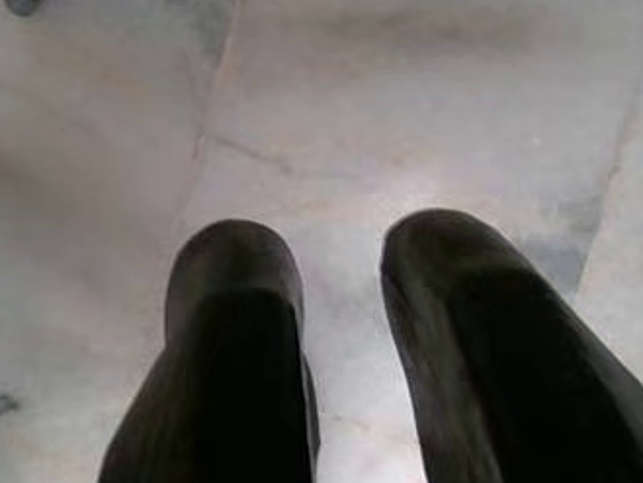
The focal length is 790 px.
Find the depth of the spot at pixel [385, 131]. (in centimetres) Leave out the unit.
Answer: 64.8
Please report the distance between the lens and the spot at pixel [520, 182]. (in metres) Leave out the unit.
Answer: 0.652
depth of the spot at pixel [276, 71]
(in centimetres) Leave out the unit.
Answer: 64.8
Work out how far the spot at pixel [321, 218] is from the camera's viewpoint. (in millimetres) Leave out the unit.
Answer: 645
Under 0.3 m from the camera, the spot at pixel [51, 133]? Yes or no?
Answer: no
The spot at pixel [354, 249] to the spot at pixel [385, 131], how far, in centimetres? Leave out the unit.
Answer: 9.8
